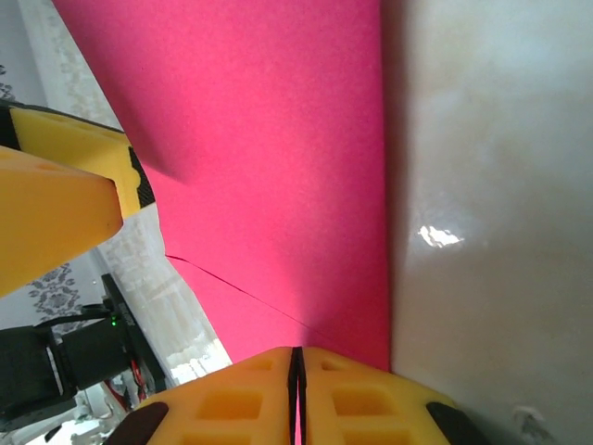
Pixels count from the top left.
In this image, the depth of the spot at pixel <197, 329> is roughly 19.0 centimeters.
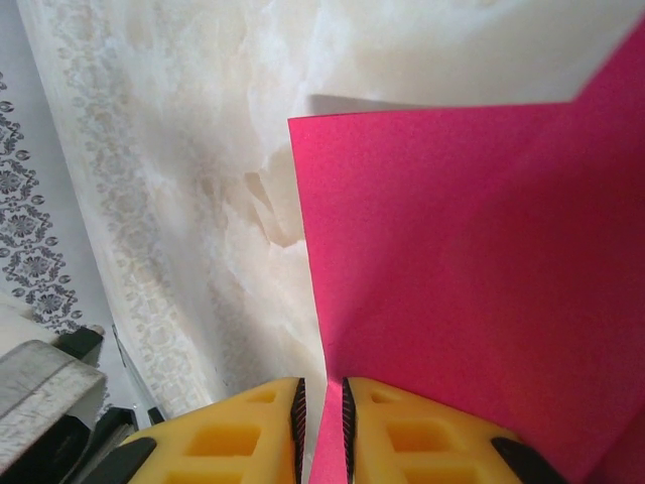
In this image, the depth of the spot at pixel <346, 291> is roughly 8.9 centimeters.
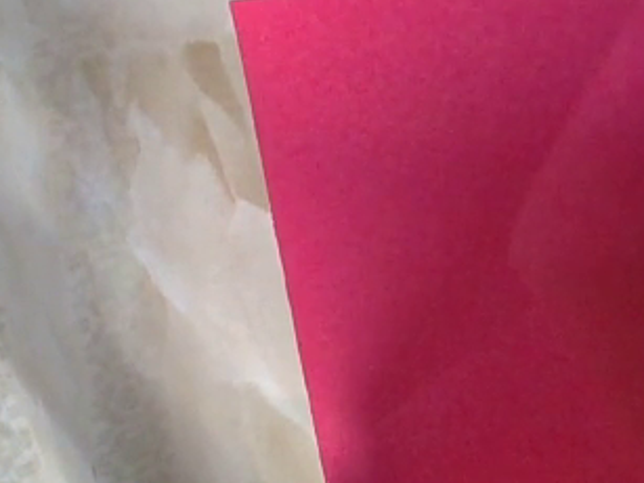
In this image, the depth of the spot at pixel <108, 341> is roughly 16.3 centimeters.
